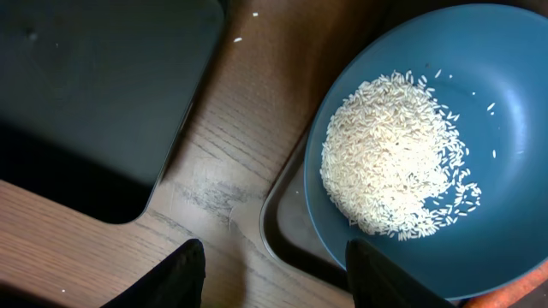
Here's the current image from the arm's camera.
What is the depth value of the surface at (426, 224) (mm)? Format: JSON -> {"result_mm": 239}
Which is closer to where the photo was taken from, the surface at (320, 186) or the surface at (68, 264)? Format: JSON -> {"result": "surface at (320, 186)"}
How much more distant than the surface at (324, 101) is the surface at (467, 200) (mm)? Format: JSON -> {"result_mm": 61}
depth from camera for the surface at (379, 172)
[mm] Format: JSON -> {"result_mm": 222}
